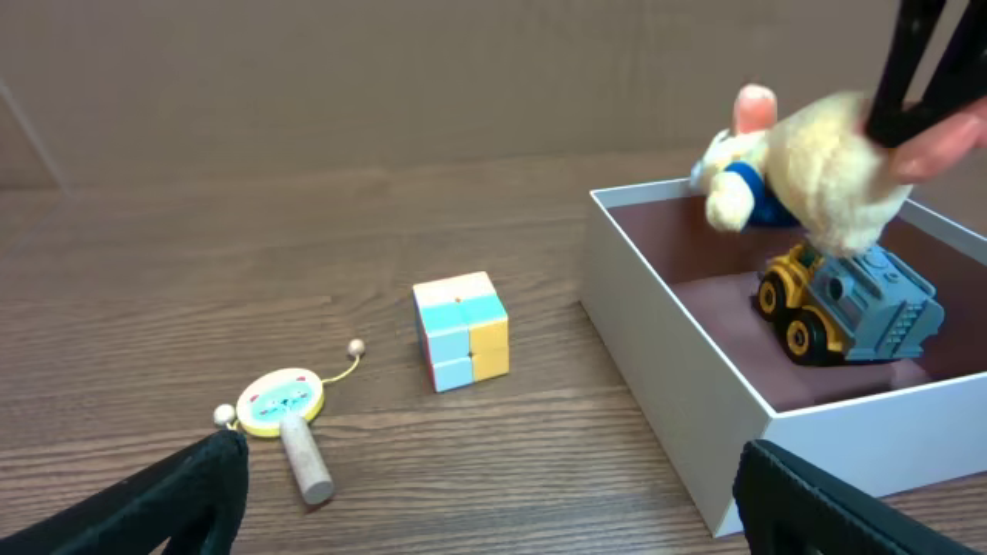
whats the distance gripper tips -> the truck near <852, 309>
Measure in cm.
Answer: 28.2 cm
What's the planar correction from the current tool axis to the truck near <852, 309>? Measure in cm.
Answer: right 20.6 cm and down 7.0 cm
